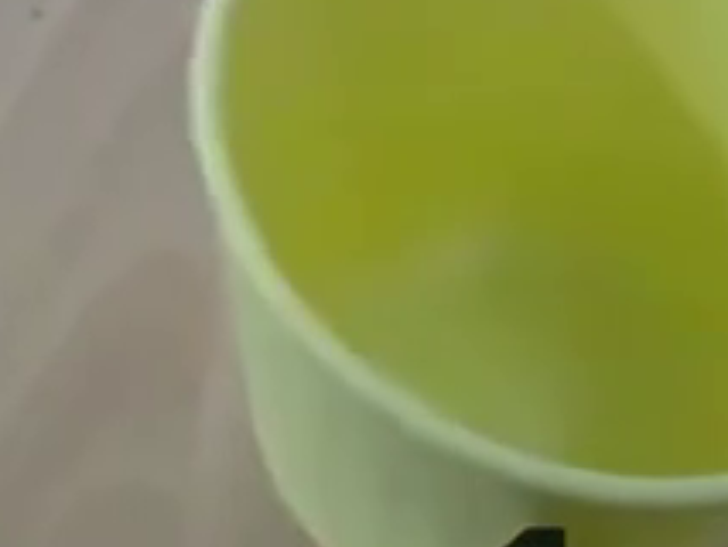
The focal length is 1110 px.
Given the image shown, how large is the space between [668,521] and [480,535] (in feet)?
0.07

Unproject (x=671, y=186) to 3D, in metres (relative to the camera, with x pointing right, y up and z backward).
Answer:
(0.042, 0.012, -0.150)

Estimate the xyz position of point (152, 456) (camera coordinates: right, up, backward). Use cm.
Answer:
(-3.3, -3.0, -18.6)

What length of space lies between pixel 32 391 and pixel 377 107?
0.08 m

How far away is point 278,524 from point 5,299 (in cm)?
6.0

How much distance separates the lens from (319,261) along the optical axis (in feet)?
0.50

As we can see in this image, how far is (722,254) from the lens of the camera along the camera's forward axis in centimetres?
14.7

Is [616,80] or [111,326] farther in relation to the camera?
[111,326]

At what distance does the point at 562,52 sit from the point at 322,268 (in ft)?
0.14

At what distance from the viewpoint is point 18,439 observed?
18.7 centimetres

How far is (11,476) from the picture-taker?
0.18m

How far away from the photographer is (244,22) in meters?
0.12

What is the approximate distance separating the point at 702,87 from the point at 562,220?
0.03m

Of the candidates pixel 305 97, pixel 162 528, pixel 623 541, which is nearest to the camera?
pixel 623 541

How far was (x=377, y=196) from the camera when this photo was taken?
15.6 cm

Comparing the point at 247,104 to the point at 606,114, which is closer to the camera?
the point at 247,104

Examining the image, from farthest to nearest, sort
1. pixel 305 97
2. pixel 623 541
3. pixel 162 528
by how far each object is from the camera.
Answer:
pixel 162 528 → pixel 305 97 → pixel 623 541

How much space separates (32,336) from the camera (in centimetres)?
19.5

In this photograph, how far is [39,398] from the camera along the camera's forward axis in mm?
191

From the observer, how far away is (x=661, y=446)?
154mm

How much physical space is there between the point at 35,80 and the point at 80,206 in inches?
1.09

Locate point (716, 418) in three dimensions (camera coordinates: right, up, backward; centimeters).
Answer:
(4.9, -2.0, -14.8)
